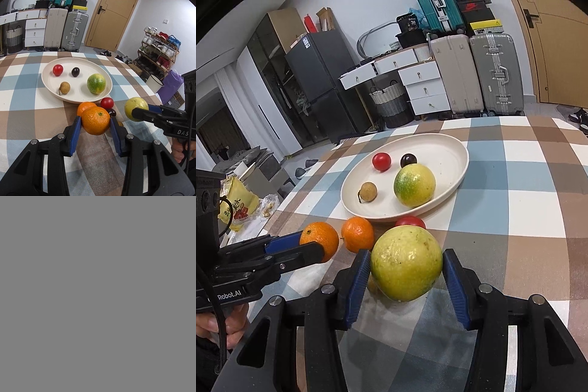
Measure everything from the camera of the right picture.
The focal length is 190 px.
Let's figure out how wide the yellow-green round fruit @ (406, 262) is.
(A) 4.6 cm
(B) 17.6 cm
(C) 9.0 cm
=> A
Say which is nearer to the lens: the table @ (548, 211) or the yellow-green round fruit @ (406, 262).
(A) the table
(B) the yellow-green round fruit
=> B
